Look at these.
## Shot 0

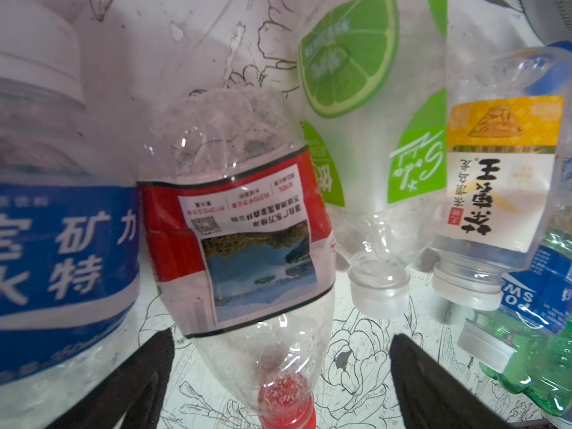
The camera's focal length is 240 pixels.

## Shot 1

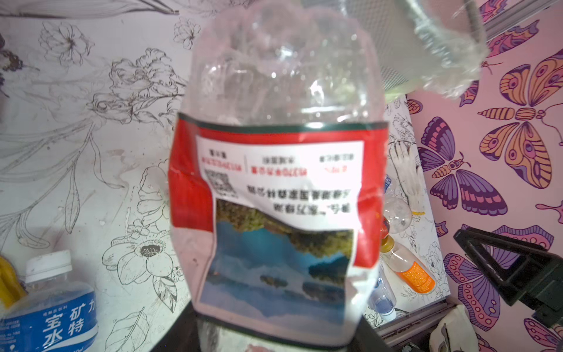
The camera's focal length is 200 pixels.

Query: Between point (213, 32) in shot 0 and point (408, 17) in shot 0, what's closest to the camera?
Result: Point (408, 17) in shot 0, it seems.
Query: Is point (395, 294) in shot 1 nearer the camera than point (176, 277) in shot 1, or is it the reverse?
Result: Point (176, 277) in shot 1 is closer.
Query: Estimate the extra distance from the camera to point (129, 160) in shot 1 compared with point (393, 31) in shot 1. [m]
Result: Something like 0.129 meters.
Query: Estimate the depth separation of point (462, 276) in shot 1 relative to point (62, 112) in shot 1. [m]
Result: That's about 0.341 meters.
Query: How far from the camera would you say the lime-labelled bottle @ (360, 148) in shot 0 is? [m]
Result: Roughly 0.092 meters from the viewpoint.
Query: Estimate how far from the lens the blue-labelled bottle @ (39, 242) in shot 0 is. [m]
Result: Roughly 0.057 meters.
